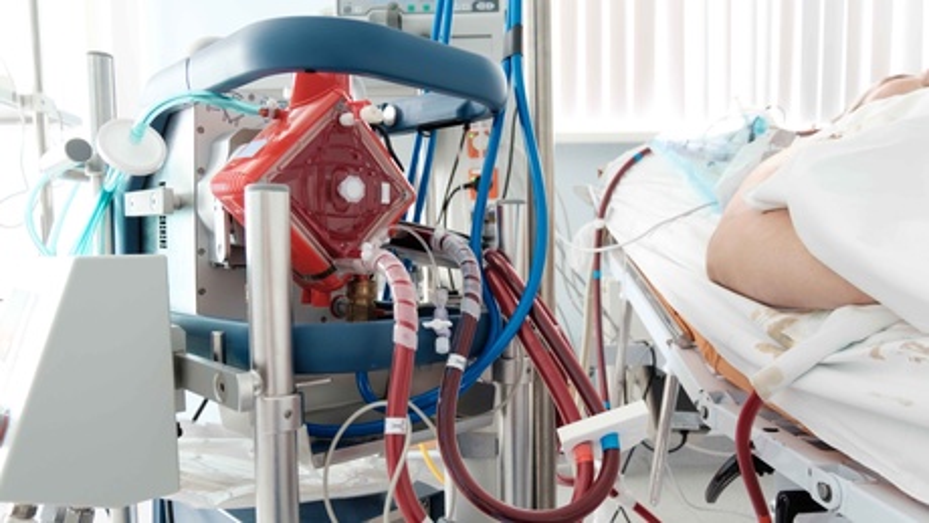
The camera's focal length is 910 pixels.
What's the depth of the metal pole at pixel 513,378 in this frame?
Approximately 37.1 inches.
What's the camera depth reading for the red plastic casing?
Maybe 32.6 inches.
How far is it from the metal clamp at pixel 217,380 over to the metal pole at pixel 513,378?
They're about 12.6 inches apart.
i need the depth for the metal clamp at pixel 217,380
29.7 inches, roughly.
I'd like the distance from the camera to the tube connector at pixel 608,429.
The depth is 30.2 inches.
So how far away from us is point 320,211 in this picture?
It's about 32.7 inches away.
